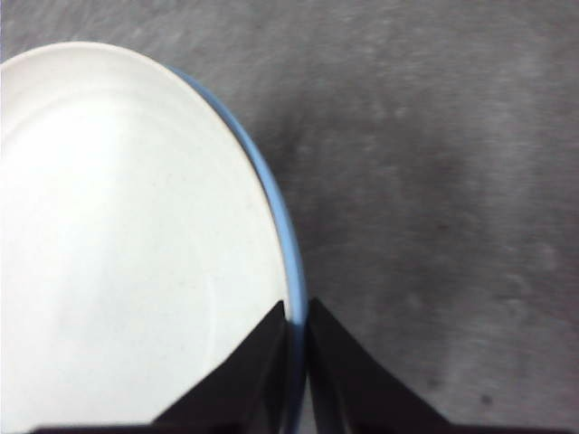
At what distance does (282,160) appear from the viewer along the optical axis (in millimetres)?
290

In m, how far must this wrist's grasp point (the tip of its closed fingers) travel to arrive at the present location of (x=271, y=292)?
0.014

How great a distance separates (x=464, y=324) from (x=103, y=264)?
6.70 inches

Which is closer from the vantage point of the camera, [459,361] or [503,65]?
[459,361]

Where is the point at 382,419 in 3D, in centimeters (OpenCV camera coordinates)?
(1.4, 3.3, 6.7)

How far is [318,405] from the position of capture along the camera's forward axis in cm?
10.4

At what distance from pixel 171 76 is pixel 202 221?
51 mm

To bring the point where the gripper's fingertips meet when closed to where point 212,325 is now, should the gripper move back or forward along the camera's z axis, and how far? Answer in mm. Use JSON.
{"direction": "forward", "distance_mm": 22}

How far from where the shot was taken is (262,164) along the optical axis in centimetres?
12.3

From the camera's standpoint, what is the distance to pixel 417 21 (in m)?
0.279

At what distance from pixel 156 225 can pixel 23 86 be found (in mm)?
83

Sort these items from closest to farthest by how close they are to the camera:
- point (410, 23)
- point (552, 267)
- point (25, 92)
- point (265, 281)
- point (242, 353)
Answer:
point (242, 353)
point (265, 281)
point (25, 92)
point (552, 267)
point (410, 23)

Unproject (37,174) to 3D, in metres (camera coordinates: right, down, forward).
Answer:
(-0.113, -0.018, 0.178)

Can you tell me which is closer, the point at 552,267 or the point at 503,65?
the point at 552,267

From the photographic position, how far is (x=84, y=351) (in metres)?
0.165

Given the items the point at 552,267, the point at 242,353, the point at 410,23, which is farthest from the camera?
the point at 410,23

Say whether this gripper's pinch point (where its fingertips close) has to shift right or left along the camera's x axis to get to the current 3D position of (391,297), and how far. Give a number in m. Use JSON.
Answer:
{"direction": "right", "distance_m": 0.051}

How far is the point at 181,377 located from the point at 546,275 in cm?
17.2

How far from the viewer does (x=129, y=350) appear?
158 mm

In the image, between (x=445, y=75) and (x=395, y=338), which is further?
(x=445, y=75)

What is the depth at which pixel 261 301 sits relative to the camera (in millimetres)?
134

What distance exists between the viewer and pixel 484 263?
8.29 inches

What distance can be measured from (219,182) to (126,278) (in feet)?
0.184

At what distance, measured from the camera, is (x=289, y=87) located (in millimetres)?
310

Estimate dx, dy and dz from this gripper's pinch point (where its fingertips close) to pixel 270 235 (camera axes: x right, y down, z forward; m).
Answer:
(-0.009, -0.023, 0.009)

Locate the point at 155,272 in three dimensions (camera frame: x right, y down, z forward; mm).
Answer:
(-54, 22, 156)

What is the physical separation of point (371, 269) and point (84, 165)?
0.155m
